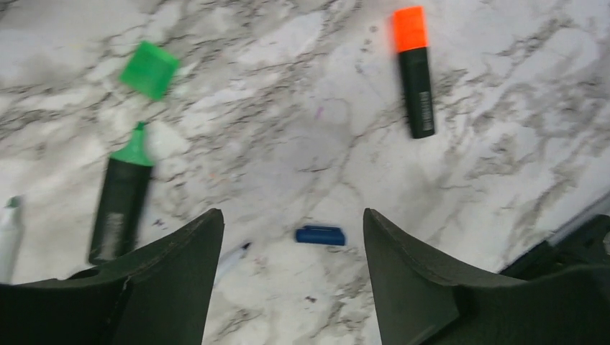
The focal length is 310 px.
**Tell me the sideways distance I'd have to cover to line up with the green highlighter at pixel x=130, y=165.
[a] left 4in [b] right 4in**
[a] left 4in

**Along the gripper's forward direction, how far do the fingertips have left to the small green plastic cap at pixel x=151, y=67?
[a] 4in [b] 3in [c] 2in**
[a] 4in

**Distance of the green highlighter at pixel x=130, y=165 from the lens?
[a] 14in [b] 8in [c] 4in**
[b] 8in

**I'm aiming for the small green plastic cap at pixel x=151, y=67: left or right from here?
[a] left [b] right**
[a] left

